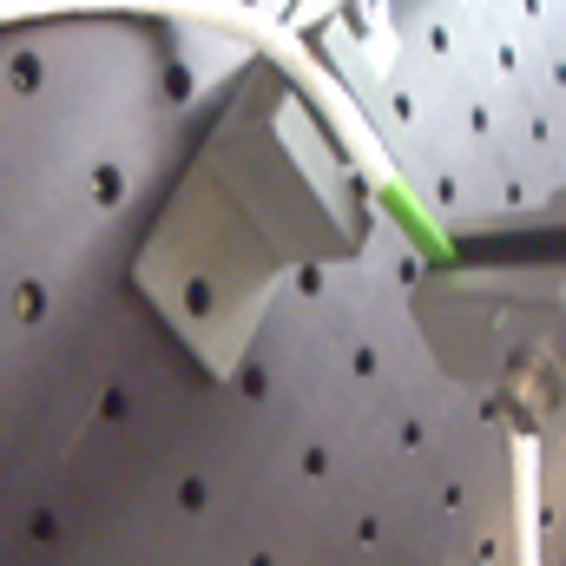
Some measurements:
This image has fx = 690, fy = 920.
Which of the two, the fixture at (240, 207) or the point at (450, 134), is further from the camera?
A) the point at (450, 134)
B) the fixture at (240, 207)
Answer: A
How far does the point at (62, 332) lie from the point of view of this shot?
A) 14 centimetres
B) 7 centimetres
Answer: A
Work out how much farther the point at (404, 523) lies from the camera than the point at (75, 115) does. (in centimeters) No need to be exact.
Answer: 6 centimetres
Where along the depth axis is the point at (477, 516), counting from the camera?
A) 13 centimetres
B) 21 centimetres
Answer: B
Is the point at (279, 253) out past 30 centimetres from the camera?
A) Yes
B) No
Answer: B
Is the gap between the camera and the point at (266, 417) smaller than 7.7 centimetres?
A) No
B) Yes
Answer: A
